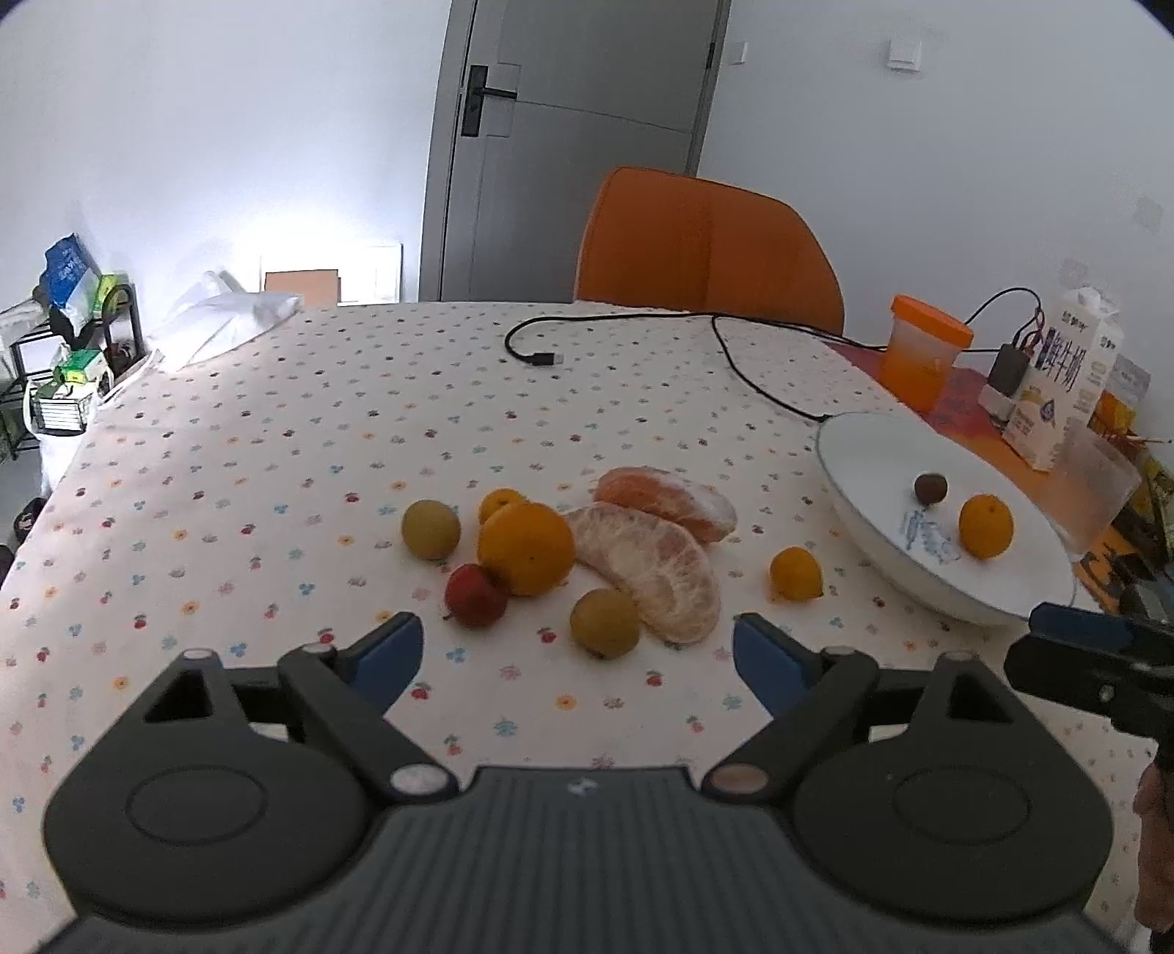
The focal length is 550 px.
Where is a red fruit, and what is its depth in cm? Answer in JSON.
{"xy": [475, 595], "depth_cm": 19.8}
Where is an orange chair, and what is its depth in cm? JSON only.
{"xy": [705, 250], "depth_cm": 79.0}
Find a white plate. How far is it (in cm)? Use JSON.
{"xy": [874, 470], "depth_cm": 34.0}
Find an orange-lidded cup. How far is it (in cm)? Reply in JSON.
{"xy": [923, 351], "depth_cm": 48.0}
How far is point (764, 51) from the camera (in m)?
1.15
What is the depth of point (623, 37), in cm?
125.9
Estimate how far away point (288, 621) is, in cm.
19.1
